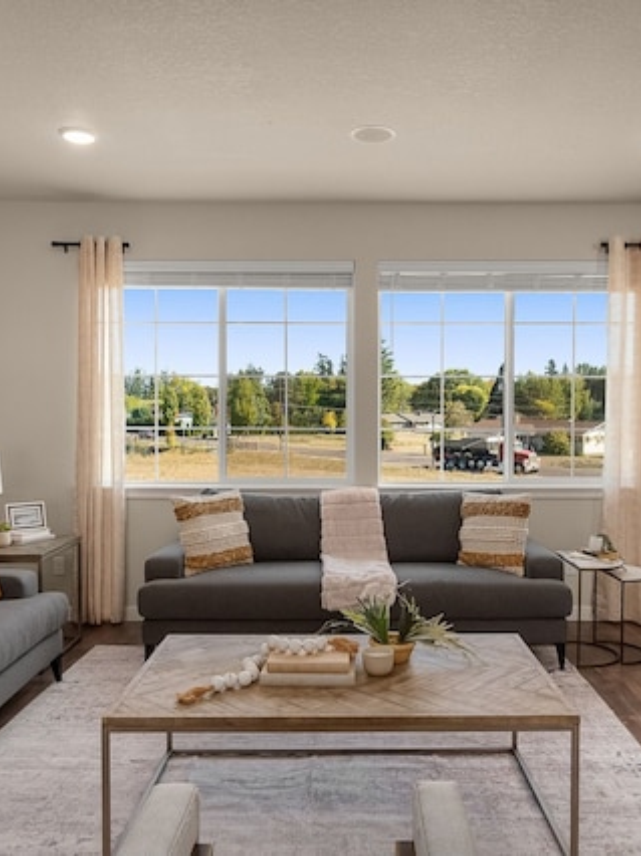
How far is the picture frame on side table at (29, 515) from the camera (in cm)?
477.3
